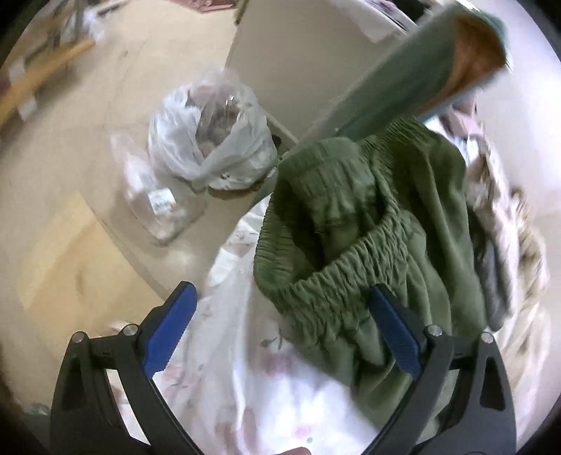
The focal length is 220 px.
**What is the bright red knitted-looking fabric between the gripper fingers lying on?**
The fabric is green, not red; it's on a white patterned sheet.

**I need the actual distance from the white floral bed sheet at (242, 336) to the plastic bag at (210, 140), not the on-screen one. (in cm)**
Approx. 47 cm.

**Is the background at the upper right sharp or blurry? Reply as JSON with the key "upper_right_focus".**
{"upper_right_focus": "blurry"}

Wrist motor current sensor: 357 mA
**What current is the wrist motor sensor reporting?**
The wrist motor sensor reports 357 mA.

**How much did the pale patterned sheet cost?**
Can't tell from a photo.

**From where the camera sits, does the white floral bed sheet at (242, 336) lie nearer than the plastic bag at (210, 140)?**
Yes.

